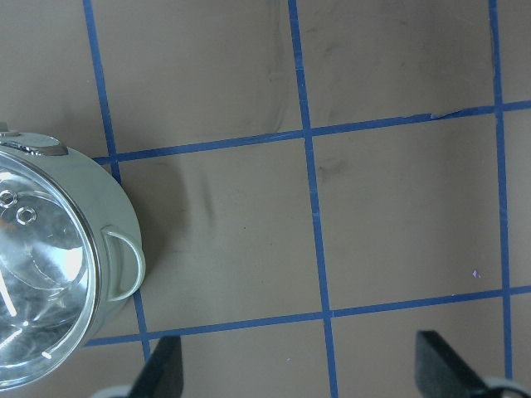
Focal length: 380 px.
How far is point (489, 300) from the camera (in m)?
0.503
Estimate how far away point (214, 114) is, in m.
0.470
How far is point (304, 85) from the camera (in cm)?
46.5
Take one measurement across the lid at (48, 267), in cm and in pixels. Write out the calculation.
Real span ≈ 19.1 cm
Endpoints: (48, 177), (48, 372)
Span in pixels = 372 - 177 = 195 px
